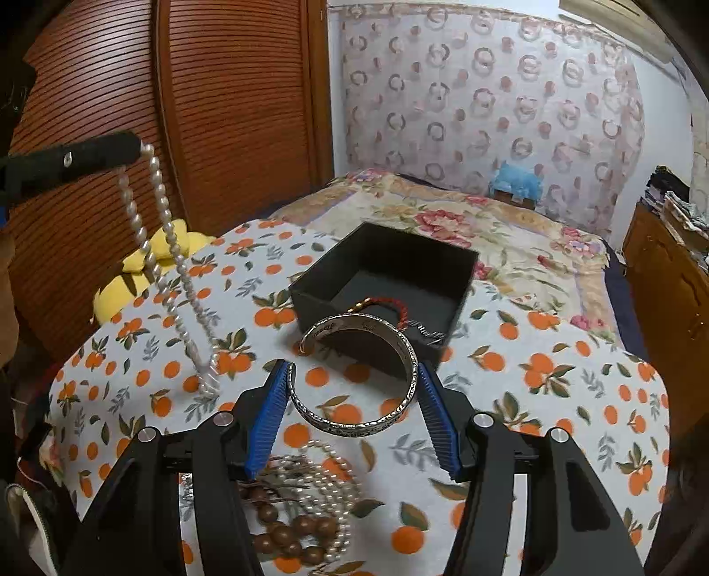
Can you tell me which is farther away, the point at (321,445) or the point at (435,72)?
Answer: The point at (435,72).
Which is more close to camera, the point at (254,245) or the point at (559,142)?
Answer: The point at (254,245).
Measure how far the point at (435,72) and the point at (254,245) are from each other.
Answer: 1932 millimetres.
